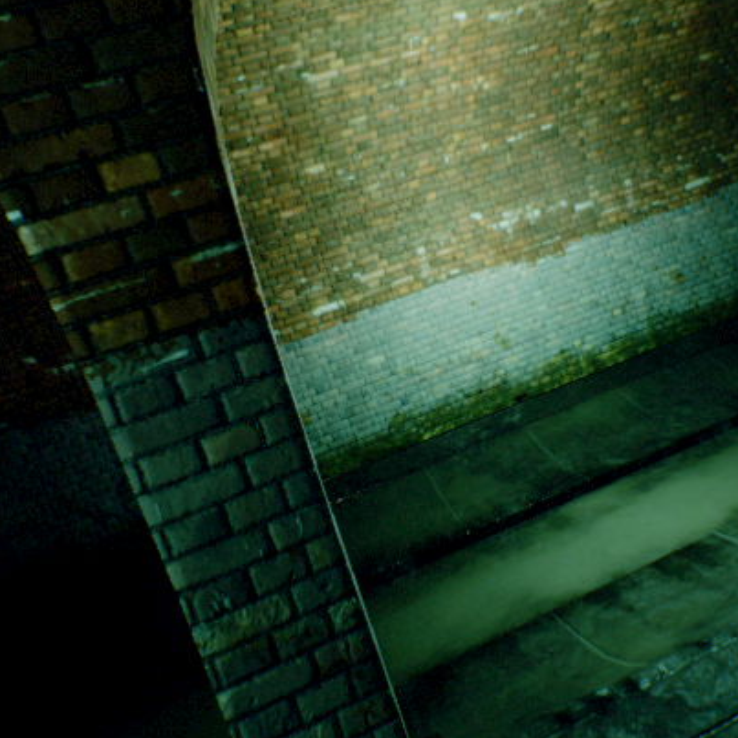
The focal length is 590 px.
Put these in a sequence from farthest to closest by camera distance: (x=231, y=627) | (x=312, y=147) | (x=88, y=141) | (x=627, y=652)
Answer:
(x=312, y=147) → (x=627, y=652) → (x=231, y=627) → (x=88, y=141)

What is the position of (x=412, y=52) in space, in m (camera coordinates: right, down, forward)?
(0.43, -3.10, 5.51)

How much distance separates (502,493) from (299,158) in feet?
13.1

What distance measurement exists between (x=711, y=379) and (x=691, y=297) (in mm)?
1213

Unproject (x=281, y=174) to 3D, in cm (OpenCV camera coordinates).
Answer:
(-91, -203, 603)

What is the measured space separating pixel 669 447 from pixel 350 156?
4.40 m

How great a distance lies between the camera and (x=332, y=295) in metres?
6.57

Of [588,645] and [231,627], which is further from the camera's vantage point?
[588,645]

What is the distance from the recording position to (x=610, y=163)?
22.7 feet

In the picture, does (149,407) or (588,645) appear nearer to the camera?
(149,407)

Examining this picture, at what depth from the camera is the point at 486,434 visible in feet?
22.3

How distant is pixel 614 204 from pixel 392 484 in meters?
4.35

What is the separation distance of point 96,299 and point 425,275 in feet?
17.9

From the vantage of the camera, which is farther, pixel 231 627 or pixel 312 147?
pixel 312 147

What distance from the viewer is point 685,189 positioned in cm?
713

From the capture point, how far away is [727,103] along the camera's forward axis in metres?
7.04

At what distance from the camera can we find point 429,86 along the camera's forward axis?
588cm

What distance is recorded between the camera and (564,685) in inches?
114

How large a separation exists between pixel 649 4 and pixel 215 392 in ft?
22.6

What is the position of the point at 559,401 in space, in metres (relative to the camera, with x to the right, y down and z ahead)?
(2.29, 0.38, 6.92)

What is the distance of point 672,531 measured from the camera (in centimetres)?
433

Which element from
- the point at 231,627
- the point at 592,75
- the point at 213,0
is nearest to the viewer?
the point at 231,627

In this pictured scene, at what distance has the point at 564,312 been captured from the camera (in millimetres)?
6994
